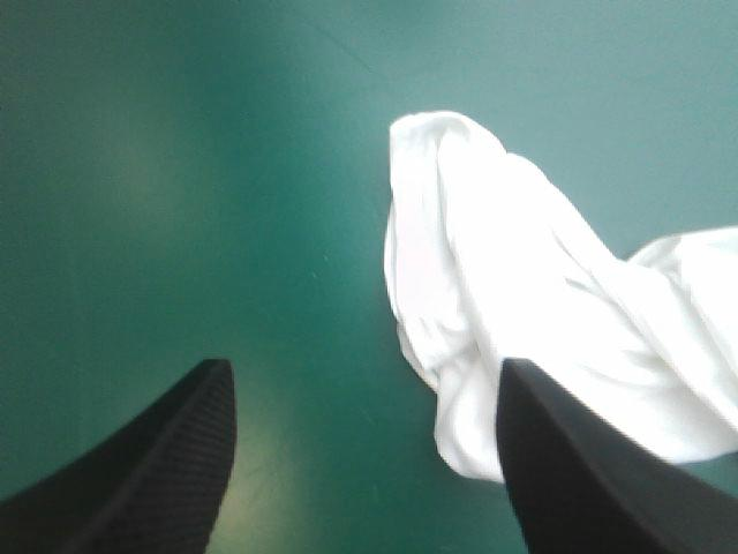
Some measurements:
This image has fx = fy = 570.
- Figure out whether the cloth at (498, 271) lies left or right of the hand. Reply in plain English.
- For alignment with the cloth at (498, 271), the direction of travel is right.
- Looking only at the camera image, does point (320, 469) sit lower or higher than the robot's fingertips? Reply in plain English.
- In the camera image, point (320, 469) appears lower than the robot's fingertips.
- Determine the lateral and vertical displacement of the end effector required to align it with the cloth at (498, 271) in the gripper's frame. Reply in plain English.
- To line the gripper up with the cloth at (498, 271) in its own frame, it should move 8.0 cm right and 6.0 cm down.
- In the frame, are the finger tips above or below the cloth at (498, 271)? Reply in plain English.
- The finger tips appear below the cloth at (498, 271) in the frame.
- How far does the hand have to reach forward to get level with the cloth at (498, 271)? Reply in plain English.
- In the gripper's forward direction, the gap from the tips to the cloth at (498, 271) measures 20.9 cm.
